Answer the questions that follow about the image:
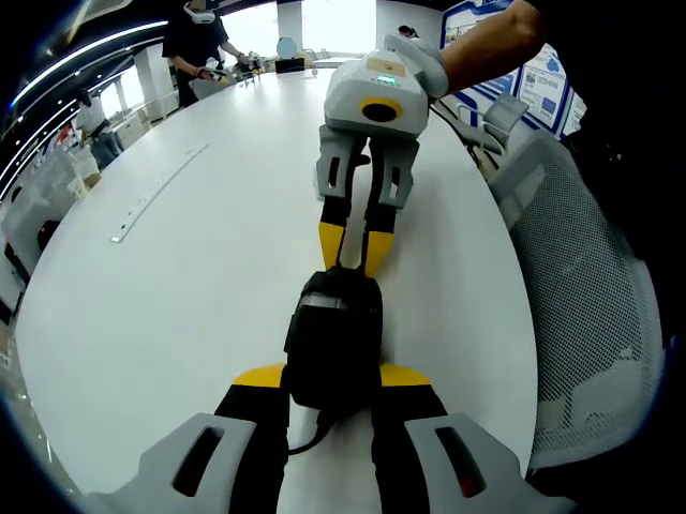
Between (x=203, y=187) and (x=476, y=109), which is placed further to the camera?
(x=476, y=109)

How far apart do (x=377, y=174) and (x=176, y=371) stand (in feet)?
0.847

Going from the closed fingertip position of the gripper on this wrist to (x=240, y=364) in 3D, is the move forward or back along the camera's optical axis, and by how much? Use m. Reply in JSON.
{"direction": "forward", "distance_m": 0.046}

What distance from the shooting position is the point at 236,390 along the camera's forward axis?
0.075 m

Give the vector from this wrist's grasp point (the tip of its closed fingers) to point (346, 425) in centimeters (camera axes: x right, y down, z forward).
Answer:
(0.3, 6.5, 2.1)

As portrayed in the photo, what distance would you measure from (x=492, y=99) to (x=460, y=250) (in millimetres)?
2890

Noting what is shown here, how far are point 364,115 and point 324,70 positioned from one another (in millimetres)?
1677

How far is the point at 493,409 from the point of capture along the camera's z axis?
5.32 inches

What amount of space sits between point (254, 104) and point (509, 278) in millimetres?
840

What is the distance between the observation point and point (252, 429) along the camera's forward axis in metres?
0.053

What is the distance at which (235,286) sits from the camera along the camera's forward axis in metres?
0.204

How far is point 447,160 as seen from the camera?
0.364 m

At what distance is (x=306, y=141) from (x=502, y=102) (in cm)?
221.5

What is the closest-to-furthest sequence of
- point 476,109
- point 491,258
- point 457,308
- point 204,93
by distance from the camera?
1. point 457,308
2. point 491,258
3. point 204,93
4. point 476,109

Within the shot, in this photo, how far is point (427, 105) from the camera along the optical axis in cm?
11.4

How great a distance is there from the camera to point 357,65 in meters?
0.101

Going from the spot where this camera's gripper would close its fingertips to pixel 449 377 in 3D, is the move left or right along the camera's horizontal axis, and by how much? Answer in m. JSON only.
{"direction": "right", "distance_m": 0.092}

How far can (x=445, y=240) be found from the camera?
0.802ft

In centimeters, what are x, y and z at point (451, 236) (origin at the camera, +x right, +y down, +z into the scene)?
(13.8, -2.9, 24.9)

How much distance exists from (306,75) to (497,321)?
59.34 inches

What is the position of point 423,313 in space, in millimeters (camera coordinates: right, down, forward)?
(79, 49, 193)

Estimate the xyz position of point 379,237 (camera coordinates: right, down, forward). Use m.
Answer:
(0.035, -0.019, 0.185)

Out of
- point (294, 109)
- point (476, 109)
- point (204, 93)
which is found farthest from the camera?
point (476, 109)

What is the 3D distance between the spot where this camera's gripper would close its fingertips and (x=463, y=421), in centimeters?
7.4

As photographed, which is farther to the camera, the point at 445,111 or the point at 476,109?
the point at 445,111

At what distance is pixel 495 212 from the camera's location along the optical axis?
281 millimetres

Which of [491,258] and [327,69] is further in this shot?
[327,69]
